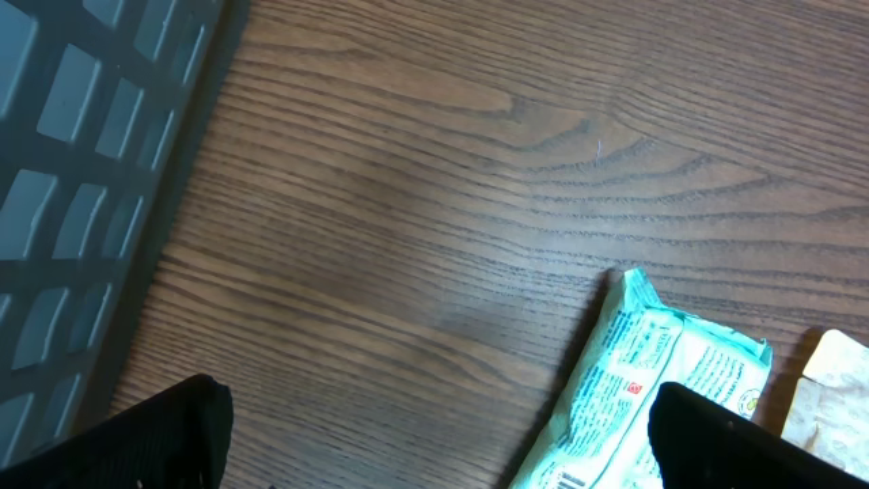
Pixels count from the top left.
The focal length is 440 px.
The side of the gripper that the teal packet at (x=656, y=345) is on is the right.
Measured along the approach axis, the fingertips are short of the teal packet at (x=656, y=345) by 7.5 centimetres.
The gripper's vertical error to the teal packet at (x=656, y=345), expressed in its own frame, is 4.5 centimetres down.
